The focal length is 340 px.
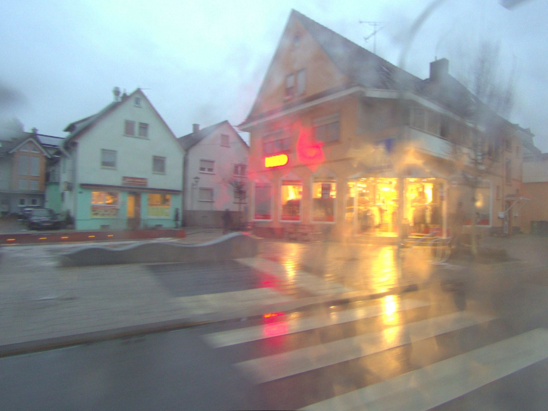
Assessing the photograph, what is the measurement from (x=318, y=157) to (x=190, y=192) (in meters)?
15.6

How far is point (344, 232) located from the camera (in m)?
15.8

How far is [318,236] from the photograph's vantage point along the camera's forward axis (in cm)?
1765

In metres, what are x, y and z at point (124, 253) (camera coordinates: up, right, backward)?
(-1.22, -3.93, -8.84)

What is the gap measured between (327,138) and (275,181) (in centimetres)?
442

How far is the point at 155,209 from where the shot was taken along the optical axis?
93.1 ft

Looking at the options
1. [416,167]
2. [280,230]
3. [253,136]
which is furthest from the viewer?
[253,136]

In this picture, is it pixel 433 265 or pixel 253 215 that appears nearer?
pixel 433 265

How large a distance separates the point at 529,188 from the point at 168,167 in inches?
1099

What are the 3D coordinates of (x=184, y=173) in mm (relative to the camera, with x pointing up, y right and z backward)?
(2804, -8185, -30549)

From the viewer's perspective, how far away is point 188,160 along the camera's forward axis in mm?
30394

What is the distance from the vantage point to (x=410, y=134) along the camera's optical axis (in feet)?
49.1

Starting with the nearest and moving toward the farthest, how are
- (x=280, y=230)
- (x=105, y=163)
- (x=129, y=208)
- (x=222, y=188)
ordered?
(x=280, y=230), (x=105, y=163), (x=129, y=208), (x=222, y=188)

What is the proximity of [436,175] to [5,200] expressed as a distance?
1712 inches

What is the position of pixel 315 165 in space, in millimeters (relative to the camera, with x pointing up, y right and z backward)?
(2098, 2311, -18605)

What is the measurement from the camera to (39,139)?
40.0 m

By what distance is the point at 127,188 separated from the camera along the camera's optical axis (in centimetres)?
2711

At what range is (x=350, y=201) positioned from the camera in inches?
633

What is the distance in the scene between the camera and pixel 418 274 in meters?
7.93

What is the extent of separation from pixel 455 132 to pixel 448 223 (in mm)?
5116

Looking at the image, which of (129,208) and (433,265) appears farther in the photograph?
(129,208)

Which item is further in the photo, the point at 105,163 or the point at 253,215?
the point at 105,163

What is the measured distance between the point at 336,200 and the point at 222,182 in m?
17.4
